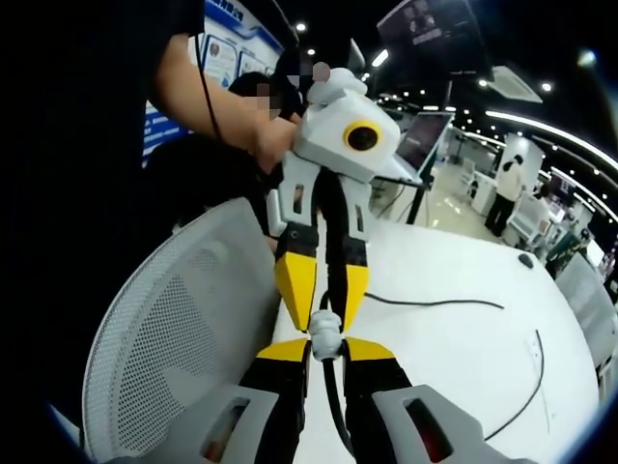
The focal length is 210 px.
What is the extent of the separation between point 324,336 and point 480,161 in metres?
6.122

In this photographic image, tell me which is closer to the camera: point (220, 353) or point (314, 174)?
point (314, 174)

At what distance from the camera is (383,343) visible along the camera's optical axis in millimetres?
283

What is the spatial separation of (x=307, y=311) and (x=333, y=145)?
11.6 cm

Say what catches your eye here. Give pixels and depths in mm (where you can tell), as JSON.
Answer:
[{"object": "gland", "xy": [326, 333], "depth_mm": 113}, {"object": "black cable", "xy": [334, 391]}]

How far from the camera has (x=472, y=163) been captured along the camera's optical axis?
3.402m

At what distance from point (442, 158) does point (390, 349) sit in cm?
609.2

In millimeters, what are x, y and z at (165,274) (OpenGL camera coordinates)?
(-166, -36, -175)

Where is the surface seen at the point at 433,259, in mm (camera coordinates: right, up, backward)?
(307, -50, -483)

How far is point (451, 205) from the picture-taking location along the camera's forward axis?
3362 millimetres

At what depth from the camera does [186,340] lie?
0.179 metres

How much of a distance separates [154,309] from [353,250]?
0.206m

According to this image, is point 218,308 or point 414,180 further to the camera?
point 414,180

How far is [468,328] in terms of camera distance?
0.999ft

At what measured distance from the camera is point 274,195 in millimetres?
143

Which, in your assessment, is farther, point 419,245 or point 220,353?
point 419,245

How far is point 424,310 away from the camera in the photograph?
0.342 m

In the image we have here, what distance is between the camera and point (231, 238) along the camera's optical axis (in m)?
0.274
